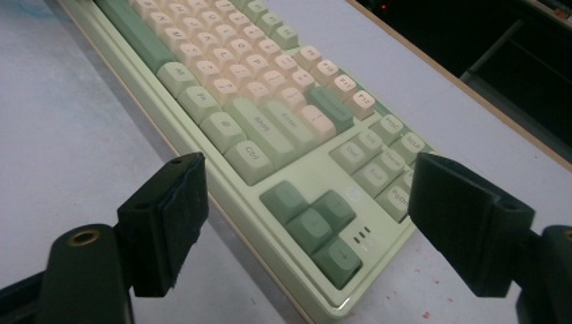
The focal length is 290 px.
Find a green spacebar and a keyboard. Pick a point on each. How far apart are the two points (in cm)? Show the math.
Green spacebar: at (151, 50), depth ≈ 17.9 cm
Keyboard: at (247, 97), depth ≈ 18.5 cm
Gap across the image ≈ 6.4 cm
Depth gap = 18.5 - 17.9 = 0.6 cm
Straight-line distance = √(gap across the image² + depth gap²) = √(6.4² + 0.6²) = 6.4 cm
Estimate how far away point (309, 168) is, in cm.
16.9
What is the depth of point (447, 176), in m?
0.083
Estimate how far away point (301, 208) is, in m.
0.148
